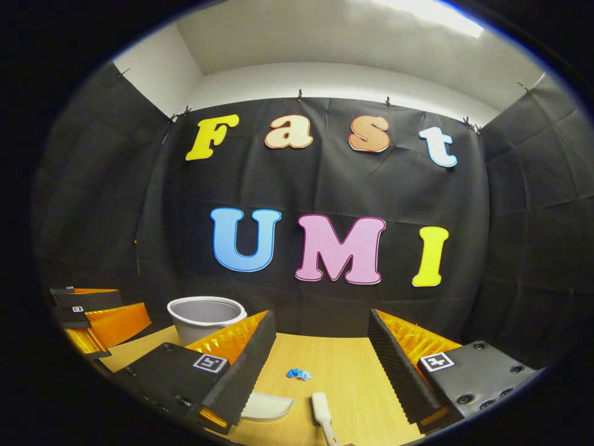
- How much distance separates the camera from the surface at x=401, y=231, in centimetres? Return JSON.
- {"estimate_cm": 72.6}
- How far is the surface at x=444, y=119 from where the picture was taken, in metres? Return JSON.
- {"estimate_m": 0.807}
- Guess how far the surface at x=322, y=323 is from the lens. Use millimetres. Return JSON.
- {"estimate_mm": 709}
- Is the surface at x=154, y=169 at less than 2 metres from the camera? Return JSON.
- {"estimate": true}
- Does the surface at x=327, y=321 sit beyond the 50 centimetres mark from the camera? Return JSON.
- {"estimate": true}
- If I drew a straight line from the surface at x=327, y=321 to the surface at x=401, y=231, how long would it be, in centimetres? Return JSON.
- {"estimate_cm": 51.7}
